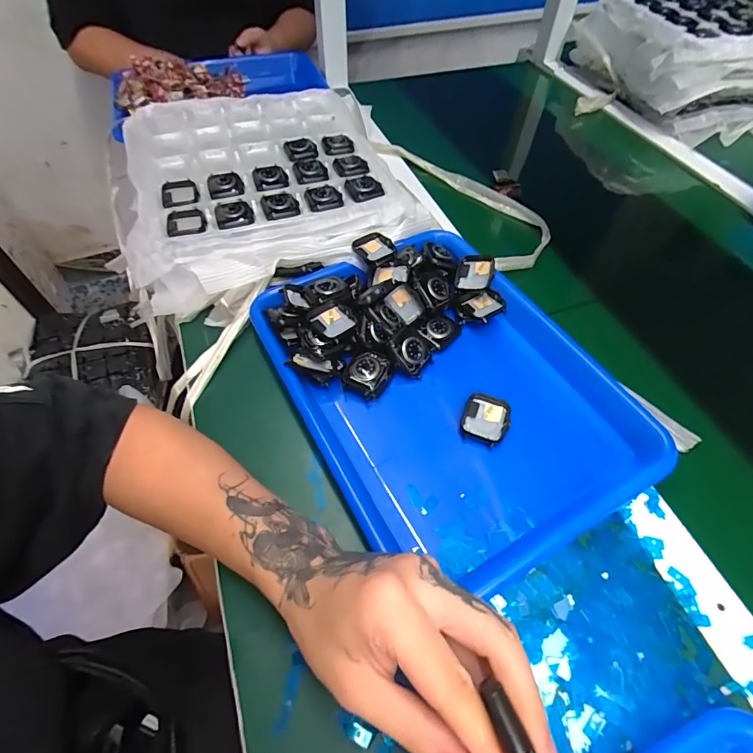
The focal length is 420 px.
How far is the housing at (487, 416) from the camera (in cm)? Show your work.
Edges: (462, 411), (508, 427)
Real size ≈ 4.3 cm
Size in pixels = √((508 - 462)² + (427 - 411)²) = 49 px
Depth = focal length · real size / size in pixels = 420 · 4.3 / 49 = 36.9 cm
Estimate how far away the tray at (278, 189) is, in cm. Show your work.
Edges: (131, 225), (435, 225)
Real size ≈ 38.4 cm
Size in pixels = 435 - 131 = 304 px
Depth = focal length · real size / size in pixels = 420 · 38.4 / 304 = 53.1 cm
